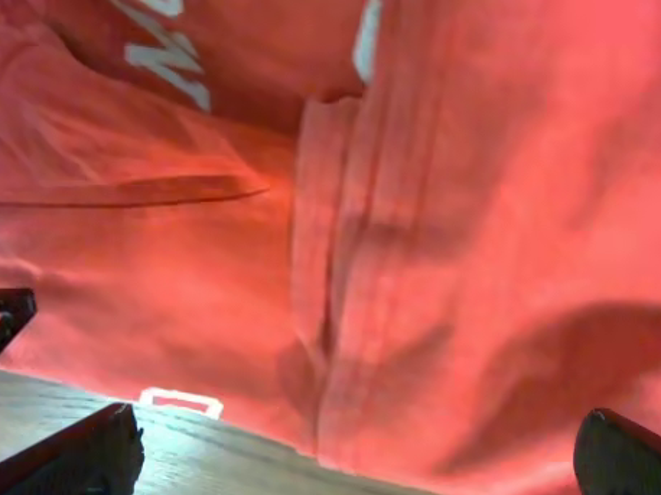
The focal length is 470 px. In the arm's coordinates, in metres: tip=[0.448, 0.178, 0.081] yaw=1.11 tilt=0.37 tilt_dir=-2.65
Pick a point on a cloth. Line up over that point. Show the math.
Cloth: pixel (485, 259)
Going straight down, the gripper lands at: (423, 312)
Error right in the picture: about 0.020 m
Error up in the picture: about 0.020 m
Picture right, in the arm's axes = (cos(yaw), sin(yaw)) = (cos(1.11), sin(1.11)) = (0.445, 0.896)
Picture up, in the arm's axes = (-sin(yaw), cos(yaw)) = (-0.896, 0.445)
Move = error right * picture right + error up * picture up = 0.020 * (0.445, 0.896) + 0.020 * (-0.896, 0.445) = (-0.009, 0.027) m
Goal = tip + move = (0.448, 0.178) + (-0.009, 0.027) = (0.439, 0.205) m
Length of the move = sqrt((-0.009)^2 + 0.027^2) = 0.028 m
Lined up to begin with (within 0.02 m)? 0.028 >= 0.02, so no
